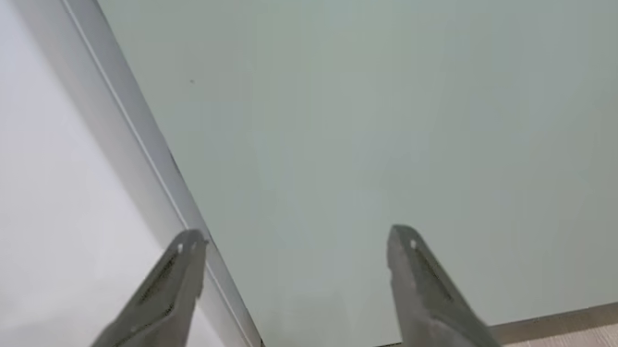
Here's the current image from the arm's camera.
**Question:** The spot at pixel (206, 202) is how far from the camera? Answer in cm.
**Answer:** It's about 32.0 cm away.

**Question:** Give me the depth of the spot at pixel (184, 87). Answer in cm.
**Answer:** Roughly 26.3 cm.

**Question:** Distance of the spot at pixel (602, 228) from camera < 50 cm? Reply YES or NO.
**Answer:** YES.

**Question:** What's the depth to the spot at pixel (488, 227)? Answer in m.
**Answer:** I'd estimate 0.365 m.

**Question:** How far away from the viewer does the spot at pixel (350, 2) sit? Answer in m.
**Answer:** 0.243 m.

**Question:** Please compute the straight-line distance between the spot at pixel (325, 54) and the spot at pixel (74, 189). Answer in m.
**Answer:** ~0.189 m

